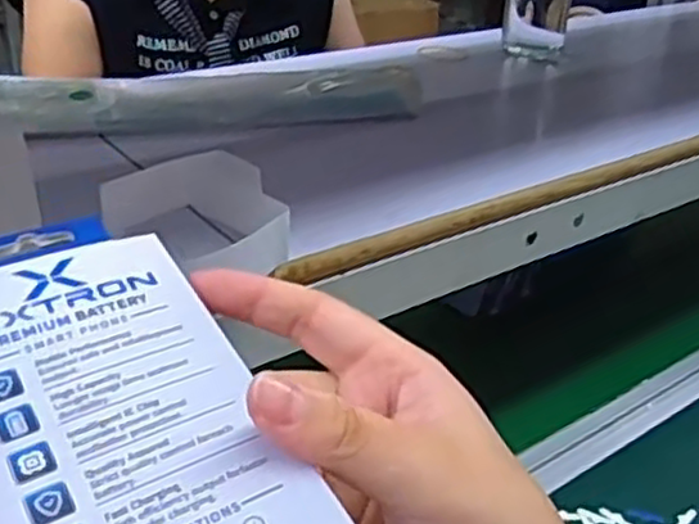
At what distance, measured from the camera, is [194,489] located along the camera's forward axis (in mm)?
223

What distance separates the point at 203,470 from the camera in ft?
0.74

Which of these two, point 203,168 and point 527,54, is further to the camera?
point 527,54

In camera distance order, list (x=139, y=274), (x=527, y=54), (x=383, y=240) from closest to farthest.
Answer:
(x=139, y=274) → (x=383, y=240) → (x=527, y=54)

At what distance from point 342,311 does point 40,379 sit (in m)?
0.09

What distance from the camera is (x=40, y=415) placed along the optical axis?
0.23 metres

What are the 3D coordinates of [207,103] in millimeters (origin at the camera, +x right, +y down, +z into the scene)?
(-96, -109, 591)

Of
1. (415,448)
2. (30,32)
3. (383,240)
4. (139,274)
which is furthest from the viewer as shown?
(30,32)

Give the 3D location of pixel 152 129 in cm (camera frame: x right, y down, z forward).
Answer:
(-12.7, -8.7, 56.0)

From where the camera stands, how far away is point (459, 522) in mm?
236

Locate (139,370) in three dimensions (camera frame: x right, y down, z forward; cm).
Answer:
(-5.9, 3.0, 25.0)

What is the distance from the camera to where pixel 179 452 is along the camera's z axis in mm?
231

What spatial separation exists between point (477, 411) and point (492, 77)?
1.845ft

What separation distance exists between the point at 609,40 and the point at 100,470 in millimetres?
1023

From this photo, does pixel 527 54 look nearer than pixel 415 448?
No

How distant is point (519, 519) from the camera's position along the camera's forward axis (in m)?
0.25

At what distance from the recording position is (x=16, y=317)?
0.847 feet

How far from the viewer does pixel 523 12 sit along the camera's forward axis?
2.473 feet

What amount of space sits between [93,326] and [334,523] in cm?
9.4

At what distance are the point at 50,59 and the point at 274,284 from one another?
0.85 meters

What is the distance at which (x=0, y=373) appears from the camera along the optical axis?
0.24 m

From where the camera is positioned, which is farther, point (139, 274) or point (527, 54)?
point (527, 54)
